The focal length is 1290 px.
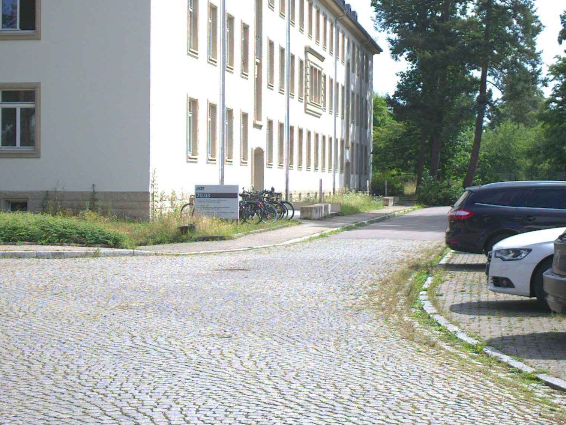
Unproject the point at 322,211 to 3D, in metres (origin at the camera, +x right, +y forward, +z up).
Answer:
(1.47, 47.83, 0.03)

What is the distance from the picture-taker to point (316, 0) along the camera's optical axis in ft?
221

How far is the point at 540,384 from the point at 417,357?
1227 mm

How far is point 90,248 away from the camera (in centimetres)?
2755

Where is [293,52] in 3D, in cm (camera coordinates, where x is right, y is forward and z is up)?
(51, 6095, 755)

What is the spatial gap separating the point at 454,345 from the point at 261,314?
264 centimetres

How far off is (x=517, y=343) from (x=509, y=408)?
12.5 ft

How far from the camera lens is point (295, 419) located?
26.8 ft

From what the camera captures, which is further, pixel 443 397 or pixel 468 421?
pixel 443 397

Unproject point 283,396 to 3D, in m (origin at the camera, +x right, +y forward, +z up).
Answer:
(0.00, 8.85, -1.25)

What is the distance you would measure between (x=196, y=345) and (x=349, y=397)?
9.59ft

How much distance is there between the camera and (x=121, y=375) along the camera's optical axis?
979 centimetres

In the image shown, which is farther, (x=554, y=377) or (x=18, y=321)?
(x=18, y=321)

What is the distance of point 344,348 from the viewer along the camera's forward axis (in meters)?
11.7

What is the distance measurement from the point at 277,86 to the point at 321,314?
1668 inches

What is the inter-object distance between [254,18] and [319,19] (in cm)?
1801

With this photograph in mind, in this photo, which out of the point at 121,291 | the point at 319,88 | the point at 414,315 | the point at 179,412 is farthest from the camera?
the point at 319,88

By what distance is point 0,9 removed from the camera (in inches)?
1523

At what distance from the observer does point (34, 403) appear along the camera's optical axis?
8.41m

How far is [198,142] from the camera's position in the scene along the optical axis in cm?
4225

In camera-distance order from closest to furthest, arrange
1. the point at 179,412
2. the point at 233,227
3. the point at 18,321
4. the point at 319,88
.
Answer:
the point at 179,412
the point at 18,321
the point at 233,227
the point at 319,88

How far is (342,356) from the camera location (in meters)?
11.1

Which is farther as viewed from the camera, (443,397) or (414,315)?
(414,315)
